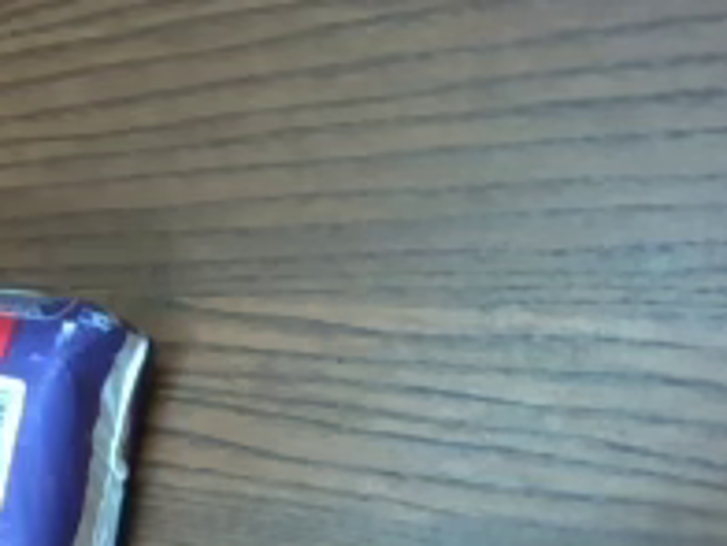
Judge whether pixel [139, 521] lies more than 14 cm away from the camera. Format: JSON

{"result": true}

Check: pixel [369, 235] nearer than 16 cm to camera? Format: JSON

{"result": false}

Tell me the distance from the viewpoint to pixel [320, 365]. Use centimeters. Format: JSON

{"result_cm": 32.5}

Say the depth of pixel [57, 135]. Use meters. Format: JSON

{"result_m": 0.351}

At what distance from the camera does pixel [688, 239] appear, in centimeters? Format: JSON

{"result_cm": 31.5}

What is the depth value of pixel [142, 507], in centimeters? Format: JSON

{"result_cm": 32.7}

